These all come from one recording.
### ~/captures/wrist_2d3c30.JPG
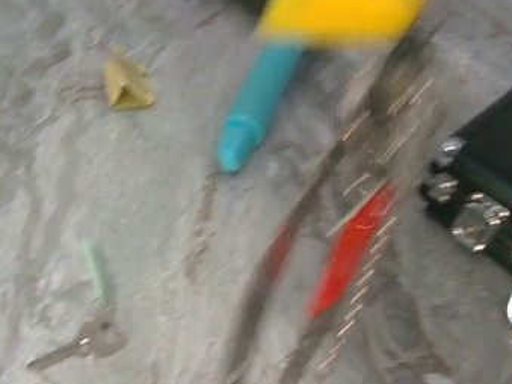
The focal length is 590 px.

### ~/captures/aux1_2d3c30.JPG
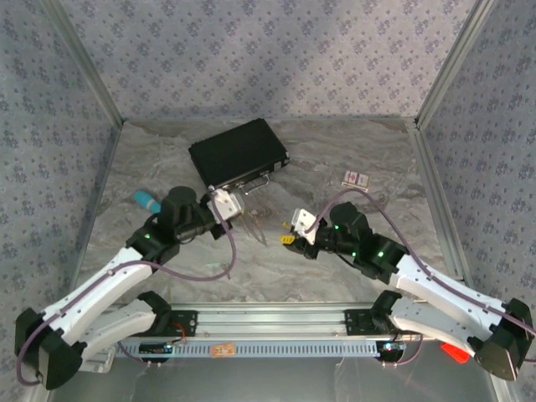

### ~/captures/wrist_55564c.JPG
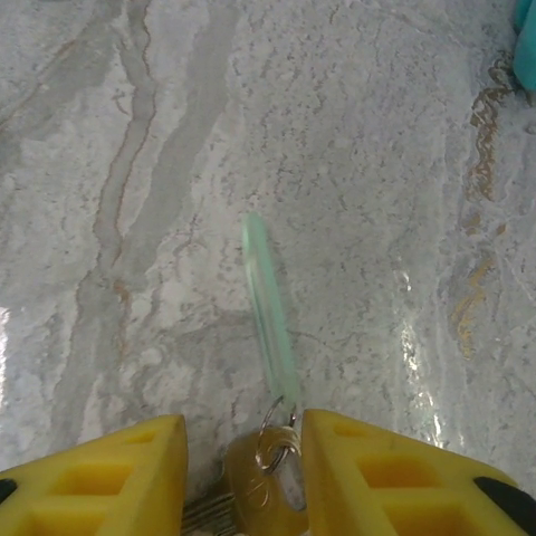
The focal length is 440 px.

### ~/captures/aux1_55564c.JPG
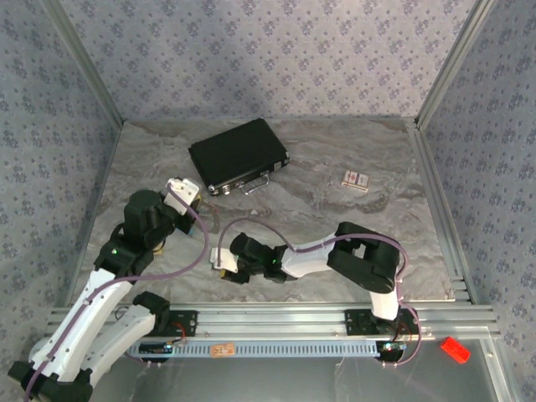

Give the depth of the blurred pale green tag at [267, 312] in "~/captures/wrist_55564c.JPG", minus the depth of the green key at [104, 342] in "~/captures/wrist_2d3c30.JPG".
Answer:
-219 millimeters
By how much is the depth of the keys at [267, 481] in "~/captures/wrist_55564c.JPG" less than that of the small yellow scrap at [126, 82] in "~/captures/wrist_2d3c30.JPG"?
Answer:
356 millimeters
